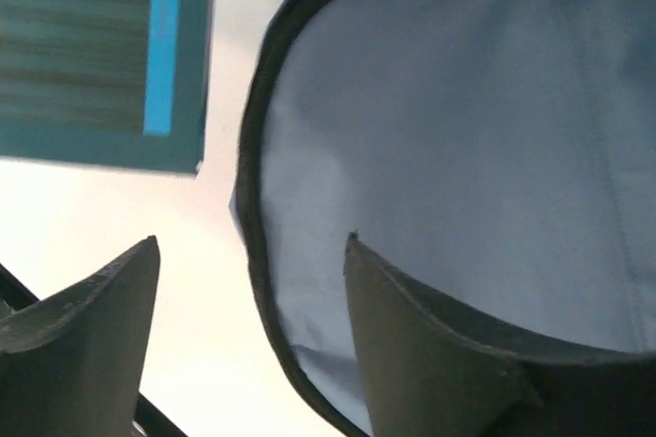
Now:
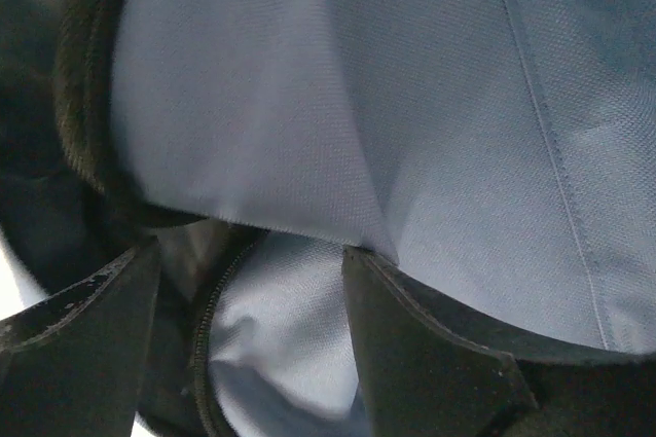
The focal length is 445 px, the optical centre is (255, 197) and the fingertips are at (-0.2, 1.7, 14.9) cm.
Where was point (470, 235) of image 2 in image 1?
[535, 235]
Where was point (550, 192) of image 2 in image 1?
[605, 216]
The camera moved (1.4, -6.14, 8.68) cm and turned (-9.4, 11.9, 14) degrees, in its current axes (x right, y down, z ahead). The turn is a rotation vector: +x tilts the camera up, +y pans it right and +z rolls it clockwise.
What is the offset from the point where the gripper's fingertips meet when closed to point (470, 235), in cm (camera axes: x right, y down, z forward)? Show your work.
In image 1: (535, 235)
Lens distortion: small
Corrected for the turn = (535, 235) rotated by (9.4, -11.9, -14) degrees = (415, 110)
Disparity in y = 110 - 235 = -125 px
Pixels from centre = 110 - 197 = -87 px
Depth = (focal length × move down - pixels from centre × move ahead) / disparity = (445 × (-6.14) - (-87) × 8.68) / (-125) = (-2732.3 - (-755.16)) / (-125) = -1977.14 / (-125) = 15.8 cm
Right of the camera = (x - centre x) × depth / focal length = (470 - 255) × 15.8 / 445 = 7.6 cm
Down from the camera = (y - centre y) × depth / focal length = (235 - 197) × 15.8 / 445 = 1.3 cm
From the fingertips = (right, down, depth) - fingertips = (7.6, 1.3, 15.8) - (-0.2, 1.7, 14.9) = (7.8, -0.4, 0.9) cm
Is that point where the fingertips would close? no
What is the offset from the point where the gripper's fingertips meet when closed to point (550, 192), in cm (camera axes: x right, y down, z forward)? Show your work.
In image 1: (605, 216)
Lens distortion: small
Corrected for the turn = (605, 216) rotated by (9.4, -11.9, -14) degrees = (467, 79)
Disparity in y = 79 - 192 = -113 px
Pixels from centre = 79 - 197 = -118 px
Depth = (focal length × move down - pixels from centre × move ahead) / disparity = (445 × (-6.14) - (-118) × 8.68) / (-113) = (-2732.3 - (-1024.24)) / (-113) = -1708.06 / (-113) = 15.1 cm
Right of the camera = (x - centre x) × depth / focal length = (550 - 255) × 15.1 / 445 = 10.0 cm
Down from the camera = (y - centre y) × depth / focal length = (192 - 197) × 15.1 / 445 = -0.2 cm
From the fingertips = (right, down, depth) - fingertips = (10.0, -0.2, 15.1) - (-0.2, 1.7, 14.9) = (10.2, -1.9, 0.2) cm
Is that point where the fingertips would close? no
